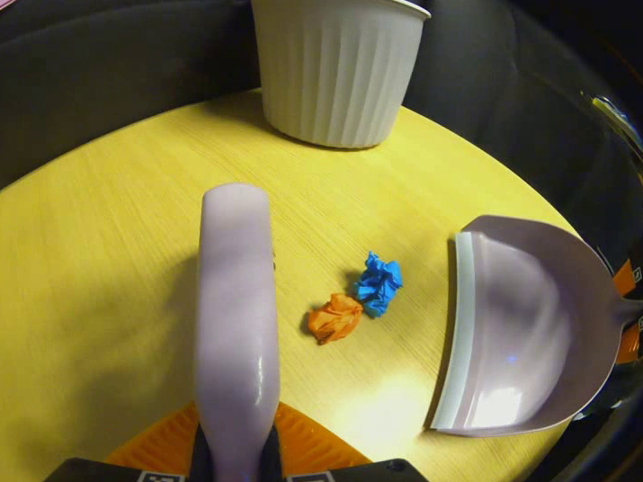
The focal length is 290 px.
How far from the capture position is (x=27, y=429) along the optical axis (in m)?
0.07

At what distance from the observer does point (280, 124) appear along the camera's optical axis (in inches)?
12.72

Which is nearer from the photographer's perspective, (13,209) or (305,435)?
(305,435)

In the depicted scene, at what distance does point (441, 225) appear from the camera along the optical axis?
286mm

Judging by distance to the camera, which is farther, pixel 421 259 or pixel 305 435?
pixel 421 259

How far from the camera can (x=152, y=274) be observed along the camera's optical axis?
181 mm

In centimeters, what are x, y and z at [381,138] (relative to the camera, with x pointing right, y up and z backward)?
(8.4, 14.5, -34.1)

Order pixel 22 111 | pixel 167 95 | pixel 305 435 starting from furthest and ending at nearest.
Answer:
pixel 167 95 > pixel 22 111 > pixel 305 435

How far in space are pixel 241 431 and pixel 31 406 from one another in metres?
0.17

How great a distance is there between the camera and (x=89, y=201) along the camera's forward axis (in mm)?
210

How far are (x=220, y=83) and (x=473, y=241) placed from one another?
38.6 centimetres

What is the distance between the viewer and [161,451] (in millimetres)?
65

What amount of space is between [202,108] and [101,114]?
0.481ft

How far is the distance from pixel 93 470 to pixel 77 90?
1.213 ft

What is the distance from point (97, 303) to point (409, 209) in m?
0.30

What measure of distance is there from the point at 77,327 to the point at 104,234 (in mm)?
96

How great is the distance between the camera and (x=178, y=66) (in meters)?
0.27

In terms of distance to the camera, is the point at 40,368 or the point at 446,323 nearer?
the point at 40,368

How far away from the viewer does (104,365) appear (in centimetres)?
13.1

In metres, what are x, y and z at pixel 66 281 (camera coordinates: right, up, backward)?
(-0.195, -0.031, -0.156)

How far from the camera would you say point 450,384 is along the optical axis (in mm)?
175

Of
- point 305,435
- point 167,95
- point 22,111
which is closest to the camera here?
point 305,435

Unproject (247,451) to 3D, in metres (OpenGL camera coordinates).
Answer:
(-0.021, -0.090, -0.079)
